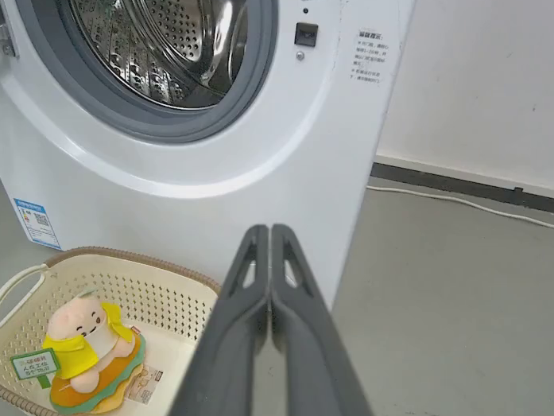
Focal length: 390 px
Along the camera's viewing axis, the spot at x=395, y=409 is 0.590 m out.
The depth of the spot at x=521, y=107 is 0.866 m.
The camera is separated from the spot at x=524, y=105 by 0.860 m.
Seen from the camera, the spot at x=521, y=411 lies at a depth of 0.597 m.
